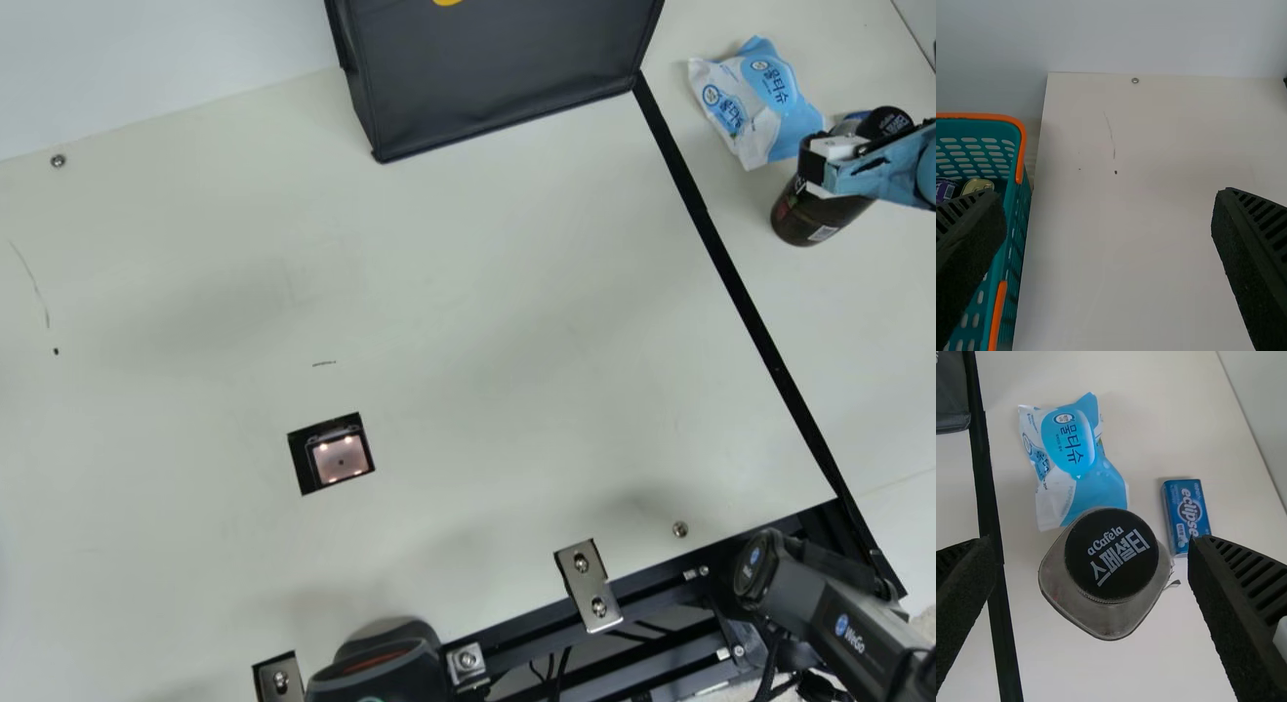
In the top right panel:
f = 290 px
direct distance the point at (1178, 67)–the orange-rimmed basket at (1019, 235) ... 0.414 meters
direct distance the point at (1137, 199)–the point at (1051, 75) ... 0.298 meters
direct distance the point at (1285, 239)–the point at (1276, 326) ... 0.025 meters
direct distance the point at (1082, 39)–the point at (1269, 245) ... 0.497 meters
the orange-rimmed basket at (1019, 235) distance to camera ... 0.376 meters
measured depth of the point at (1178, 67) ... 0.542 meters
